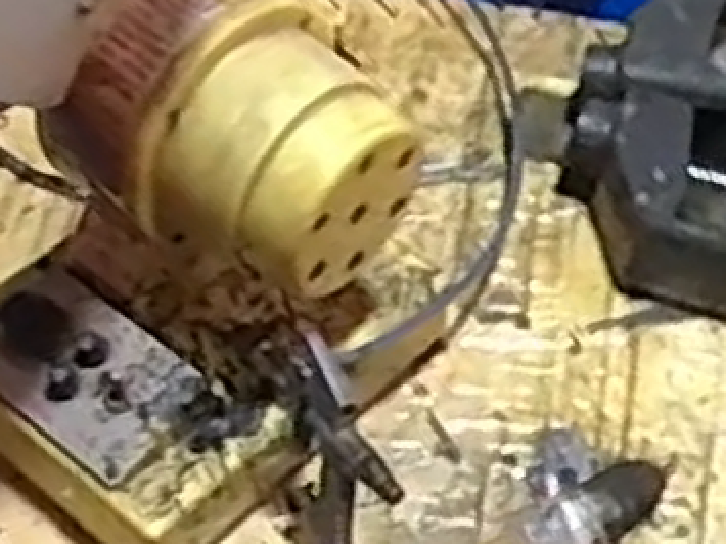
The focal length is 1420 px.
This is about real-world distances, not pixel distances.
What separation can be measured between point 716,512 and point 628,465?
1.99 inches

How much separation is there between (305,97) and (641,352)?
27.0 centimetres

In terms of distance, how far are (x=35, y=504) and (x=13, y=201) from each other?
0.213 m

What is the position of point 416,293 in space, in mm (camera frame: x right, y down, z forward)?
(26, 11, 714)

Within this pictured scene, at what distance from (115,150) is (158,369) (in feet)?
0.347

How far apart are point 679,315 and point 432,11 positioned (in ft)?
0.885

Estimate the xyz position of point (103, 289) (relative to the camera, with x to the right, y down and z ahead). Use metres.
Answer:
(-0.126, 0.008, 0.681)

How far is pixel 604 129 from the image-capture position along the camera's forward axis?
811 millimetres

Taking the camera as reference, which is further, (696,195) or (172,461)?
(696,195)

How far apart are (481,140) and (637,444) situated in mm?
225

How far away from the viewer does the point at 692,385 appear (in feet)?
2.477

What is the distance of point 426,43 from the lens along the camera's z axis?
0.919 m

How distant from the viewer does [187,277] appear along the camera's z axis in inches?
27.04

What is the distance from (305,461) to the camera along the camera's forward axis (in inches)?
27.68

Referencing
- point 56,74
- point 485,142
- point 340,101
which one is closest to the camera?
point 56,74

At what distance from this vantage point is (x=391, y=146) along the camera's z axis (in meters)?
0.595

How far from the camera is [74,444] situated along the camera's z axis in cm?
63.4

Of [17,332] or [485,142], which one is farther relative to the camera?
[485,142]

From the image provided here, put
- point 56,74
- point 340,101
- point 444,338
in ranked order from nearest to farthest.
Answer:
point 56,74, point 340,101, point 444,338

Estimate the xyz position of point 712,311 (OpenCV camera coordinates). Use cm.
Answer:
(18.7, 2.2, 77.7)

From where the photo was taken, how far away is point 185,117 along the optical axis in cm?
58.0

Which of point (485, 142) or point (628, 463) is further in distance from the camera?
point (485, 142)

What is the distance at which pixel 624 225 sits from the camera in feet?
2.503
